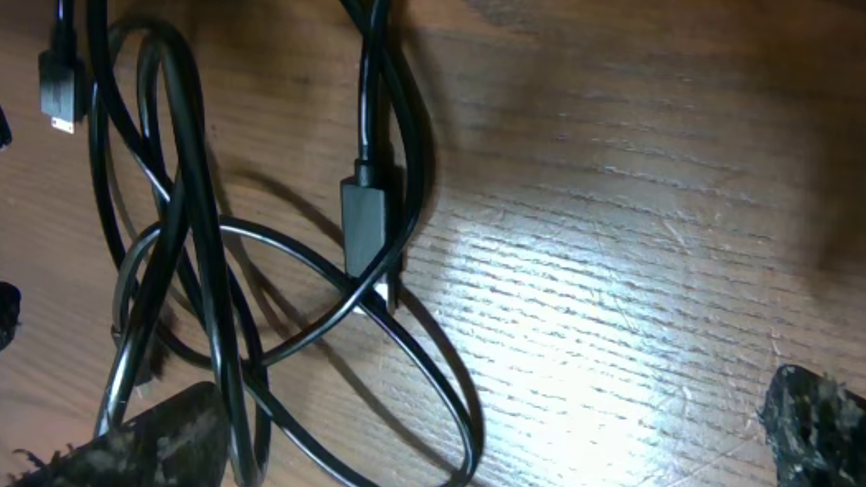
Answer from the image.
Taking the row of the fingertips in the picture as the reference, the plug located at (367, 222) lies above it.
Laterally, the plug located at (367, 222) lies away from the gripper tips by 1.2 in to the left.
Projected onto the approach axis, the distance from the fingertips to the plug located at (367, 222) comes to 2.1 in.
